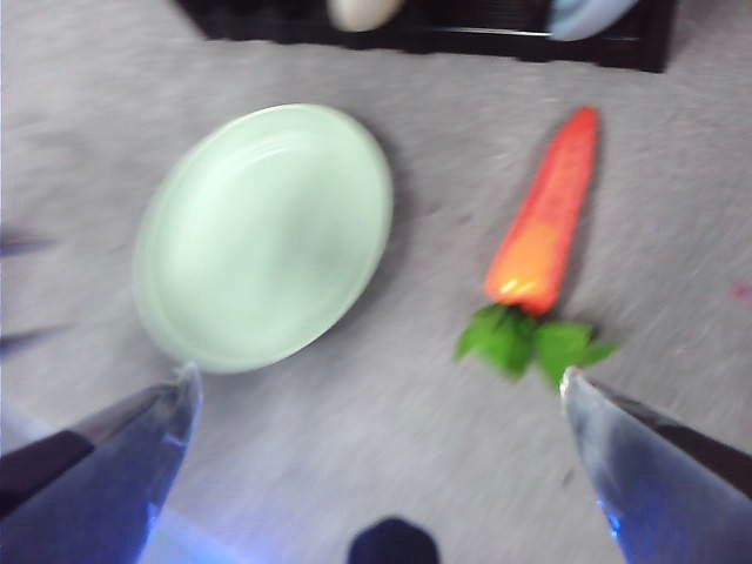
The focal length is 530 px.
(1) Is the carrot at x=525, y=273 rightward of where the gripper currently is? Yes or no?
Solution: Yes.
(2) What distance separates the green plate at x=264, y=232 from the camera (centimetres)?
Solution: 40.4
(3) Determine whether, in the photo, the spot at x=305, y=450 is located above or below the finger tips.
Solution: Below.
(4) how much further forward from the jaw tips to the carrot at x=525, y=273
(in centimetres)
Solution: 15.7
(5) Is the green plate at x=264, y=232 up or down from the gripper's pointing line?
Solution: down
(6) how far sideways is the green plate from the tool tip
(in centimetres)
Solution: left by 9.1
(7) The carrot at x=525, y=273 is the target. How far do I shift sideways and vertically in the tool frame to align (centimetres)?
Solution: right by 7.8, down by 2.9
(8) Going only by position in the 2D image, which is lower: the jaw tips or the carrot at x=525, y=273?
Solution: The jaw tips.
